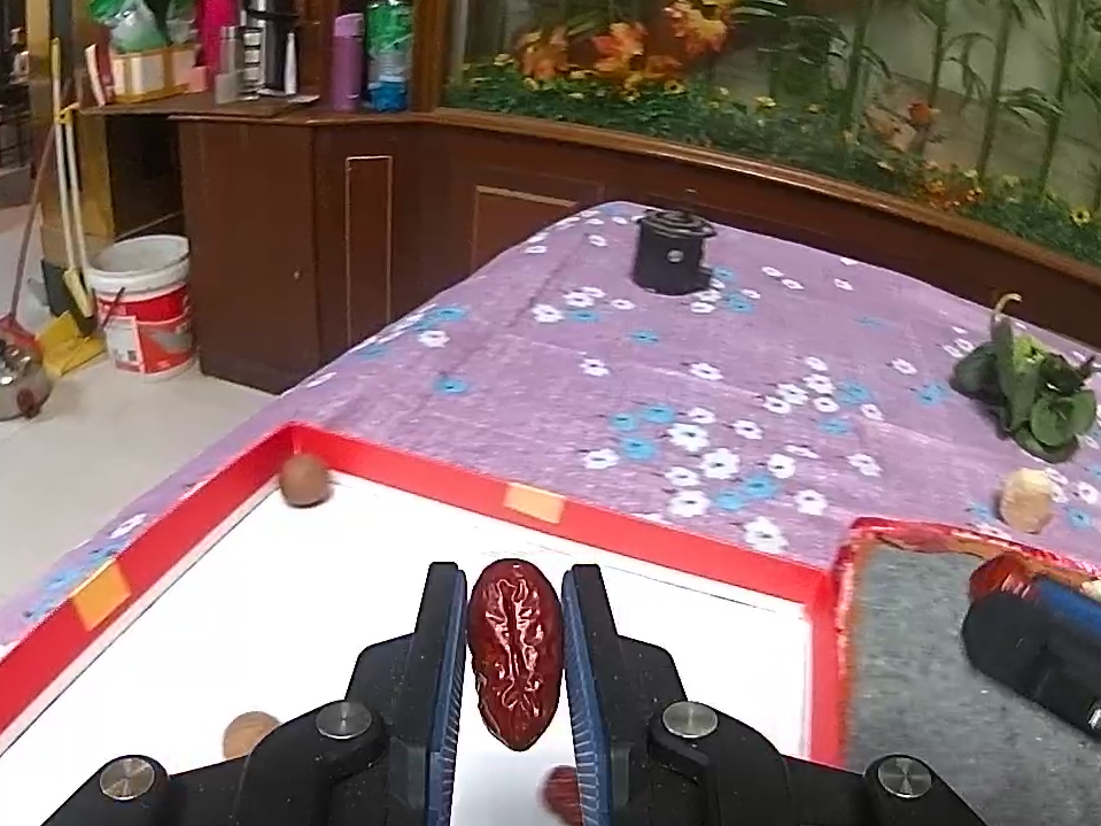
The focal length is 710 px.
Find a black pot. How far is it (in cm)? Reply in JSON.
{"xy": [674, 253], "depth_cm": 57.7}
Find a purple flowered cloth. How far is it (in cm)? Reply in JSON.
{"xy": [749, 383], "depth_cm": 47.1}
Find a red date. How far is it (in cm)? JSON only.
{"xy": [516, 666], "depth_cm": 11.0}
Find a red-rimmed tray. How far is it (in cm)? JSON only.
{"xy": [636, 545], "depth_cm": 30.2}
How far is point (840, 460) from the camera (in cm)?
39.8
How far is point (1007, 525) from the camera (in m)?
0.350
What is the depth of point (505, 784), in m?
0.206
